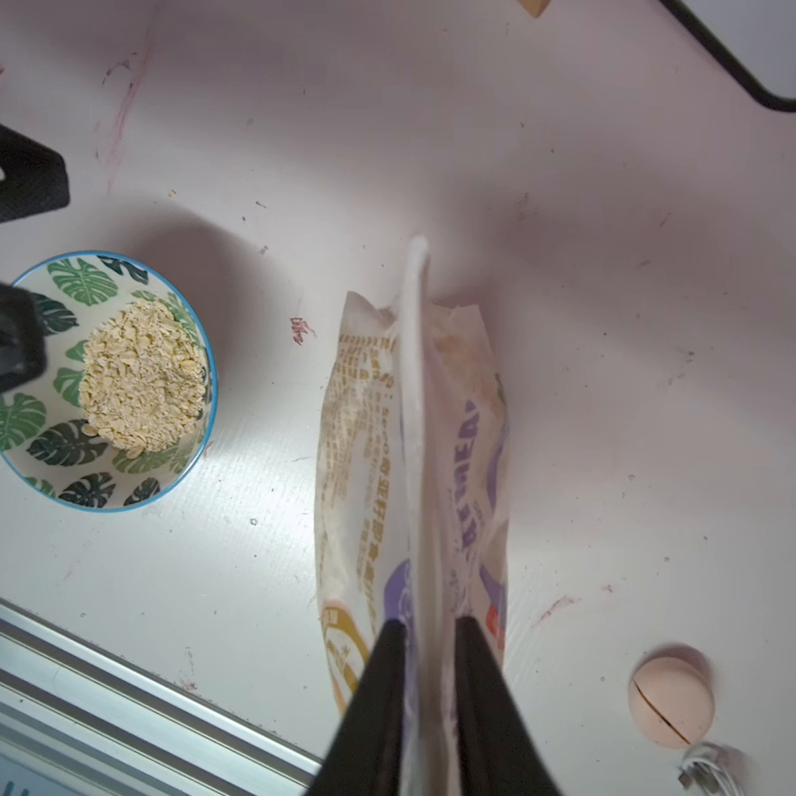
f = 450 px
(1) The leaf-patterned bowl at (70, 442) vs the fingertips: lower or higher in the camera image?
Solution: Higher.
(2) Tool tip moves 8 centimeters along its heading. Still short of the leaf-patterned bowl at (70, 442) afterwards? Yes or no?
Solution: Yes.
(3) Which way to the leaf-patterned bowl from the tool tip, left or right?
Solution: Left.
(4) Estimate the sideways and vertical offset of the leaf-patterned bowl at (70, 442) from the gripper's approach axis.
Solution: Left: 20.0 centimeters, then down: 4.8 centimeters.
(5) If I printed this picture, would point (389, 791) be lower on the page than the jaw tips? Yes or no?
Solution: Yes.
